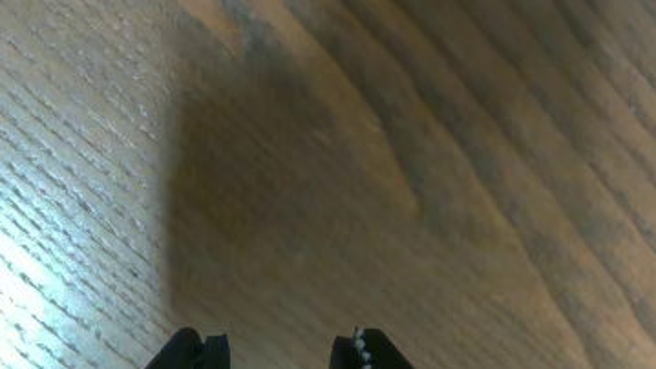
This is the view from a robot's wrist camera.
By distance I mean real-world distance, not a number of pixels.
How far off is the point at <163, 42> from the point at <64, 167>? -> I get 0.037m.
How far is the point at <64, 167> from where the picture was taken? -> Its depth is about 0.132m.
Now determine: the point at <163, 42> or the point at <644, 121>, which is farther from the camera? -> The point at <644, 121> is deeper.
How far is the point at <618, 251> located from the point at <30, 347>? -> Estimated: 0.157m.
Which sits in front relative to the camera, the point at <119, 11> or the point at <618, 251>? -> Looks like the point at <119, 11>.
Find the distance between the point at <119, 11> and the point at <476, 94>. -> Roughly 0.091m.
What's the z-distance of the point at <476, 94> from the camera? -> Looks like 0.156m.
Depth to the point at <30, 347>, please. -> It's about 0.136m away.
